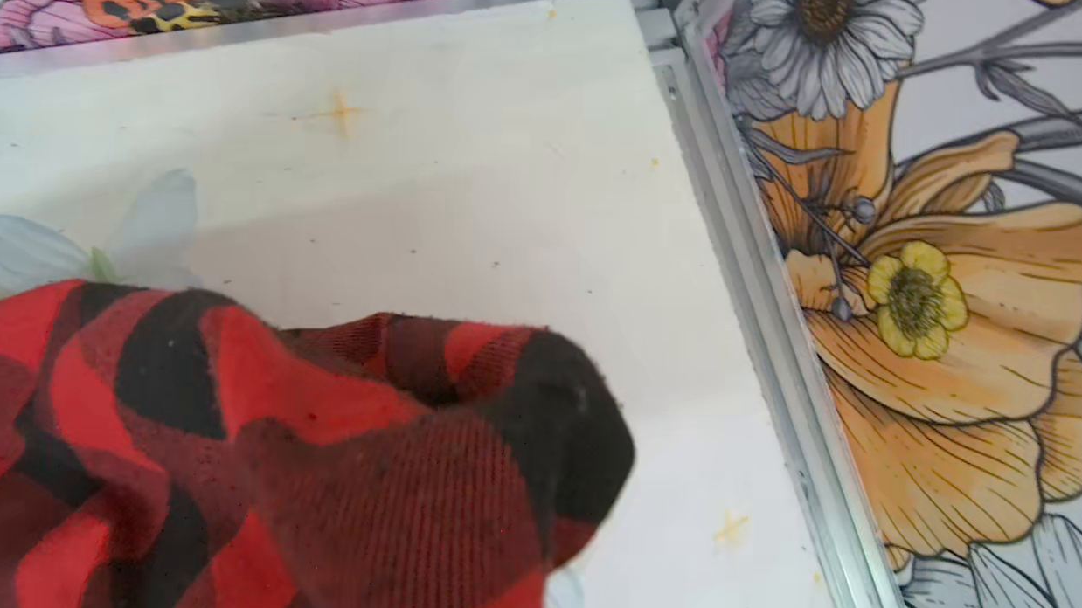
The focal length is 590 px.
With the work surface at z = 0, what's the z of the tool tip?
21.2 centimeters
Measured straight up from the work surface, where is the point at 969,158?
9.6 centimeters
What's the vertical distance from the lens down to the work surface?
31.5 centimeters
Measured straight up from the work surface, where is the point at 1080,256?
12.1 centimeters
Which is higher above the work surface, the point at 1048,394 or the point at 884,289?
The point at 1048,394
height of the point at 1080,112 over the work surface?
14.3 centimeters
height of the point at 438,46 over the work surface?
0.0 centimeters
